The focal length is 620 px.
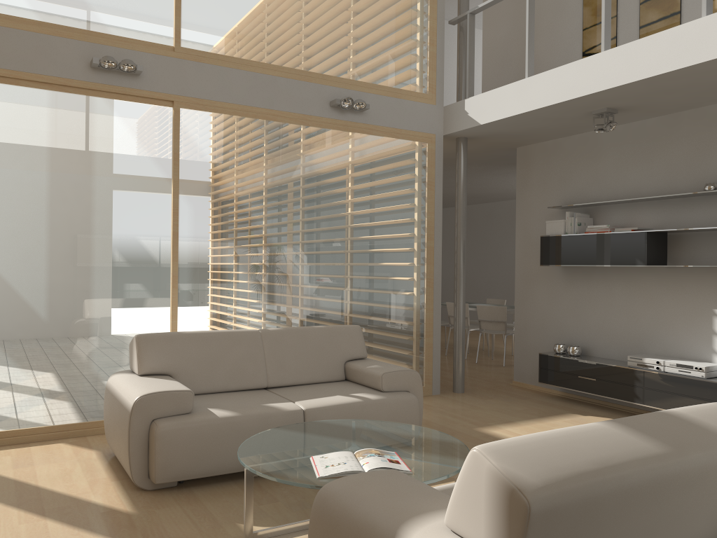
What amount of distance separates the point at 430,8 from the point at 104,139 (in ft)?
11.6

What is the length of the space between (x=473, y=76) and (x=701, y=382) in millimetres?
3503

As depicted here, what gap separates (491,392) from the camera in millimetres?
6603

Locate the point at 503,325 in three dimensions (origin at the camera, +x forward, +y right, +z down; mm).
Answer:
(8441, 1975, 766)

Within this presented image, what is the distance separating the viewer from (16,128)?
14.8 feet

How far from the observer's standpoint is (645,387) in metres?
5.34

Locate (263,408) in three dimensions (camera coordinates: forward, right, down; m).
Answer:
(3.90, -0.60, 0.87)

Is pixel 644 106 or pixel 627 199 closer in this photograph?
pixel 644 106

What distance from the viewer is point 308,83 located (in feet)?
18.6

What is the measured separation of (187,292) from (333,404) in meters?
1.77

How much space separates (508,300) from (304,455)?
991cm

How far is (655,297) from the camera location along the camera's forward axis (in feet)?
18.3

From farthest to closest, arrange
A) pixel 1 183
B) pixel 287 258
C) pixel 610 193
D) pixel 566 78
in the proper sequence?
pixel 610 193
pixel 287 258
pixel 566 78
pixel 1 183

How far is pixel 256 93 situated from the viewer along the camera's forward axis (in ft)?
17.8

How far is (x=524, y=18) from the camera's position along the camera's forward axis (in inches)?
276

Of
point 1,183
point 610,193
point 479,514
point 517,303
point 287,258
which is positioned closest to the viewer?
point 479,514

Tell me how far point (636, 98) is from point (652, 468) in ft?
13.3

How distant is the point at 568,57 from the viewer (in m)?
6.46

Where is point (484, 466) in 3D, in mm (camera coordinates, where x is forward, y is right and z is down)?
(1599, 325, 509)

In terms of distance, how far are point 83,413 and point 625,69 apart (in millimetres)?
4846

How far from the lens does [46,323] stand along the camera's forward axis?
4.62 m

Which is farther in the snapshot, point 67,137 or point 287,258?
point 287,258

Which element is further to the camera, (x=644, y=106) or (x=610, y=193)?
(x=610, y=193)
